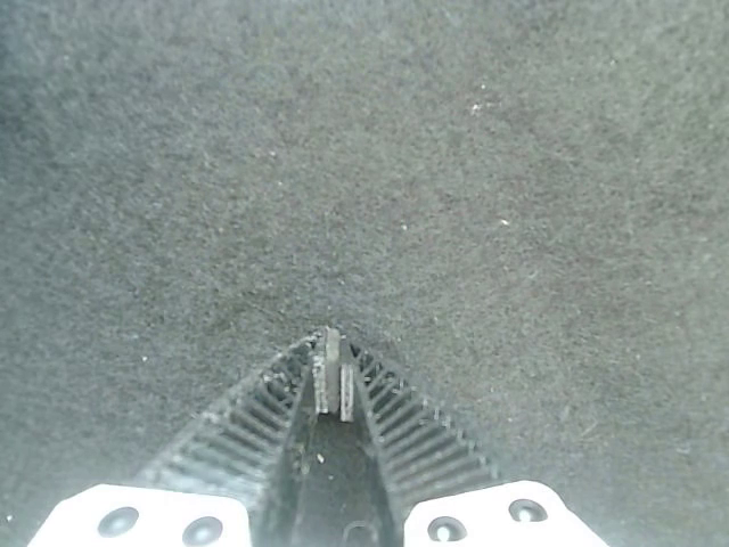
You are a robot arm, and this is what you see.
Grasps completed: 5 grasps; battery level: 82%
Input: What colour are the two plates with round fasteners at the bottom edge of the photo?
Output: The two plates are white.
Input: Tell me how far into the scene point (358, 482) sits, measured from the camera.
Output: around 0.128 metres
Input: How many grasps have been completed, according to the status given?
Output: According to the status, 5 grasps have been completed.
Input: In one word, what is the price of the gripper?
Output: Unknown.
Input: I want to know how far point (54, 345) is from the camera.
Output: around 0.131 metres
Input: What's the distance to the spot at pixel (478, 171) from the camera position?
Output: around 0.118 metres
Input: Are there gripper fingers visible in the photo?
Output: Yes, gripper fingers are visible at the bottom of the photo.
